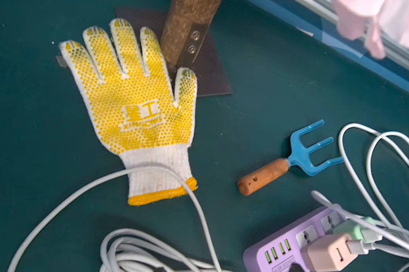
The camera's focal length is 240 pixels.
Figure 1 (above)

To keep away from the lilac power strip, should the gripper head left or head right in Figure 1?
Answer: left
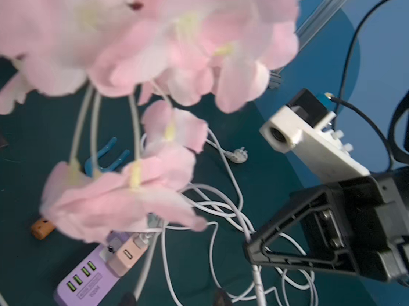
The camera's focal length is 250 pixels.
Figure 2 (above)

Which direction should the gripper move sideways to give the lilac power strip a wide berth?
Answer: right
